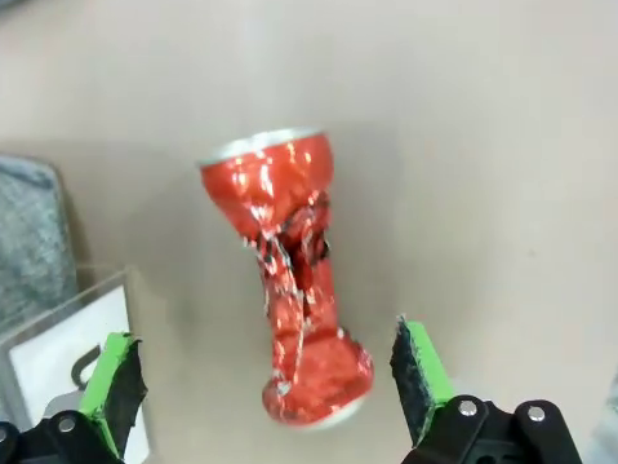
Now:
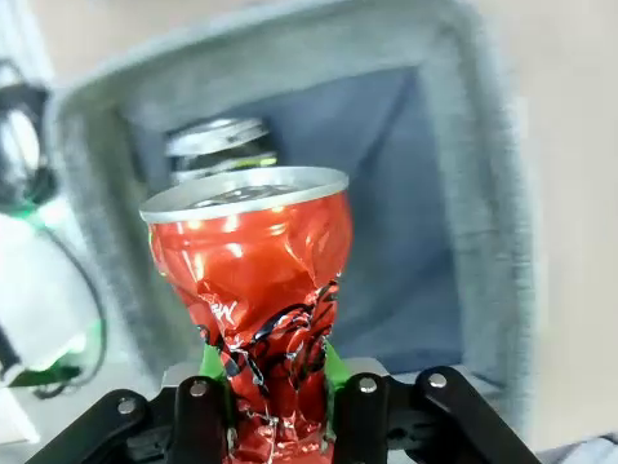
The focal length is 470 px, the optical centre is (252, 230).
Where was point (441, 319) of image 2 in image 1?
out of view
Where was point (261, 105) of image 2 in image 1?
out of view
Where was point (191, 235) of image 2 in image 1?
moved
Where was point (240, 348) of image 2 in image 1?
moved
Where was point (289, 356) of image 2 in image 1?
moved
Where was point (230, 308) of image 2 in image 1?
moved
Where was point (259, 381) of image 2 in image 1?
moved
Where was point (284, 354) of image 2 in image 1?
moved
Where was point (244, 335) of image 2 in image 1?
moved
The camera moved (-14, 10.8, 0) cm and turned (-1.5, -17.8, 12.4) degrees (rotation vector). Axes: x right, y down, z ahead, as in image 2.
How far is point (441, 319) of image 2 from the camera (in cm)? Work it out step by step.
Match in image 1: out of view, so can't triangulate
Depth by eye ≈ 29.0 cm
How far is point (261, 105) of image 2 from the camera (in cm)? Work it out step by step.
Match in image 1: out of view, so can't triangulate
Depth by eye ≈ 27.4 cm
